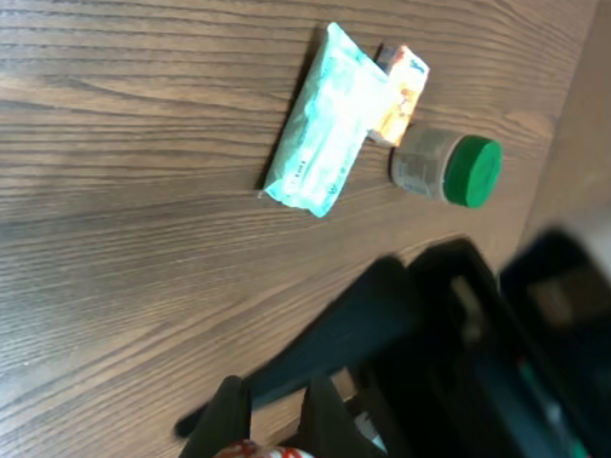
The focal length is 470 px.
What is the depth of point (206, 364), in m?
0.377
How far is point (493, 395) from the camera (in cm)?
12.5
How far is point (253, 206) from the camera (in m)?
0.353
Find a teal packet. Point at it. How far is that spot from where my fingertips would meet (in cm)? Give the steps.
Where the fingertips would meet: at (261, 399), depth ≈ 9.5 cm
Teal packet: at (344, 99), depth ≈ 34.3 cm
Ahead = object depth - fingertip depth = 34.3 - 9.5 = 24.8 cm
Right of the fingertips ≈ 5.9 cm
Down from the fingertips ≈ -13.4 cm
Total distance = √(ahead² + right² + down²) = √(24.8² + 5.9² + (-13.4)²) = 28.8 cm
